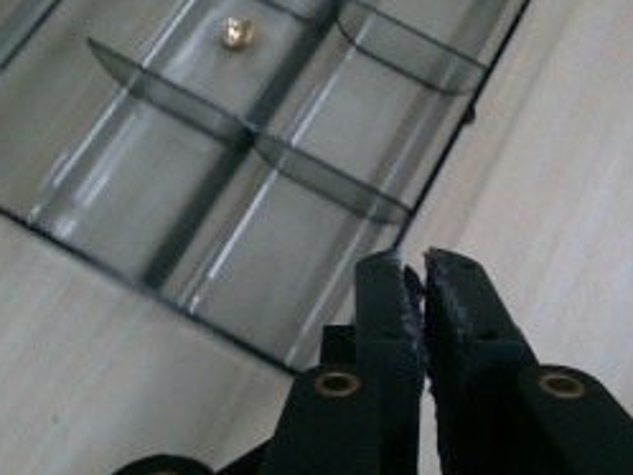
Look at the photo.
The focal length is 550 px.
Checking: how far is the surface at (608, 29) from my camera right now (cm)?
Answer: Approx. 22.5 centimetres
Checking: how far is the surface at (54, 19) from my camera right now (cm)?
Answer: Approx. 22.0 centimetres
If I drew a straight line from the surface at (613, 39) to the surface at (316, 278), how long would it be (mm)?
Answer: Approx. 161 millimetres
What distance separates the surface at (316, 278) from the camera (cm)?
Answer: Approx. 19.3 centimetres
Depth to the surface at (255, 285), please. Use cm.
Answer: Approx. 19.2 centimetres
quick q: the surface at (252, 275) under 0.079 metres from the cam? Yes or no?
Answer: No
